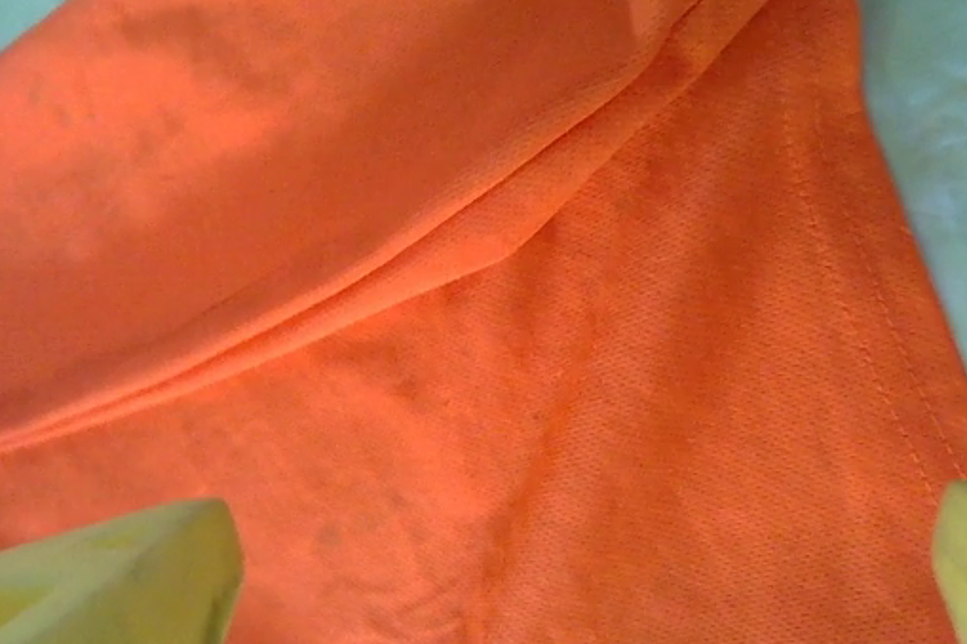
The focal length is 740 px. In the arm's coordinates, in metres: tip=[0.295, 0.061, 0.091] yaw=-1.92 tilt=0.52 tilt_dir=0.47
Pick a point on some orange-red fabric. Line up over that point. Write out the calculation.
Orange-red fabric: pixel (437, 215)
Where the gripper would land: (720, 369)
Offset right in the picture ~ -0.068 m
Offset up in the picture ~ 0.036 m
Picture right, in the arm's axes = (cos(yaw), sin(yaw)) = (cos(-1.92), sin(-1.92)) = (-0.342, -0.940)
Picture up, in the arm's axes = (-sin(yaw), cos(yaw)) = (0.940, -0.342)
Move = offset right * picture right + offset up * picture up = -0.068 * (-0.342, -0.940) + 0.036 * (0.940, -0.342) = (0.057, 0.052) m
Goal = tip + move = (0.295, 0.061) + (0.057, 0.052) = (0.352, 0.113) m
Length of the move = sqrt(0.057**2 + 0.052**2) = 0.077 m
Lined up to begin with (within 0.02 m)? 0.077 >= 0.02, so no
